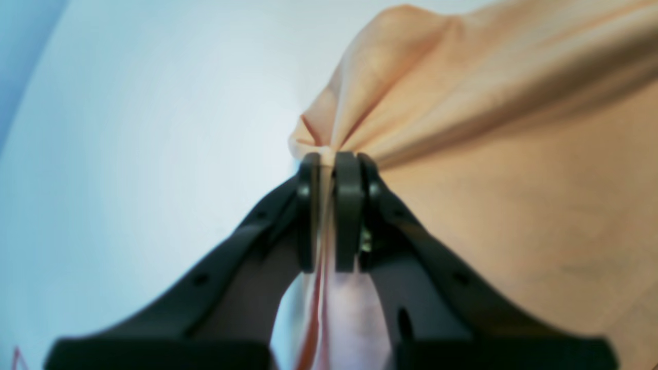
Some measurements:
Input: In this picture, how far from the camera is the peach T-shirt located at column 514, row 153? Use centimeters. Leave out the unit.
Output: 13.4
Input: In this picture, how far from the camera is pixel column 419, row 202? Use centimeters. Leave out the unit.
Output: 14.1
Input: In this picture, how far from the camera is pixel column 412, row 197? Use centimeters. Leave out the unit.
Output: 14.2
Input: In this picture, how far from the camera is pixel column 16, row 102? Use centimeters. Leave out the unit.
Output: 36.2
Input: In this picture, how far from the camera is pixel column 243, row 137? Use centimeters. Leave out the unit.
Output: 20.4
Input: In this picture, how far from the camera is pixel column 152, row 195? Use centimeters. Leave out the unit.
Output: 23.9
